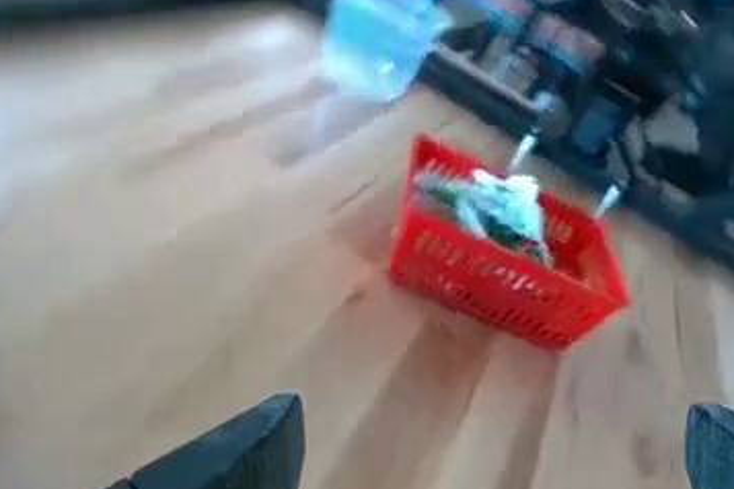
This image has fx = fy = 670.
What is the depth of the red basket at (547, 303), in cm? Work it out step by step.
Real size ≈ 14.3 cm
Edge pixels: (403, 206), (619, 305)
Size in pixels = sqrt((619 - 403)^2 + (305 - 206)^2) = 238 px
Depth = focal length * real size / size in pixels = 670 * 14.3 / 238 = 40.3 cm
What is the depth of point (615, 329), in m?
0.502
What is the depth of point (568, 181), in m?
0.713
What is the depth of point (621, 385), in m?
0.445
